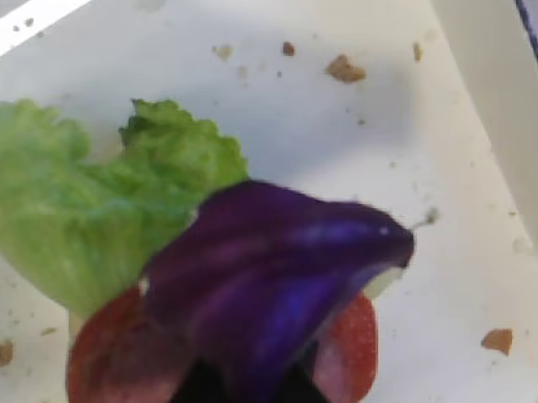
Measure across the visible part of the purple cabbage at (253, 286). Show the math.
True size: about 3.7 cm
Opposite edges: (194, 348), (336, 202)
Size in pixels = sqrt((336 - 194)^2 + (348 - 202)^2) = 204 px
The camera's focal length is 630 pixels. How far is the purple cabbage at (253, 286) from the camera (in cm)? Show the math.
Distance = focal length * true size / size in pixels = 630 * 3.7 / 204 = 11.4 cm
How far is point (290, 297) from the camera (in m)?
0.109
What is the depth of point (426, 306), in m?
0.204
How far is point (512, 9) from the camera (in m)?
0.168
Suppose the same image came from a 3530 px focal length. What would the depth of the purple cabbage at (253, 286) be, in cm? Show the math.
Distance = focal length * true size / size in pixels = 3530 * 3.7 / 204 = 64.0 cm
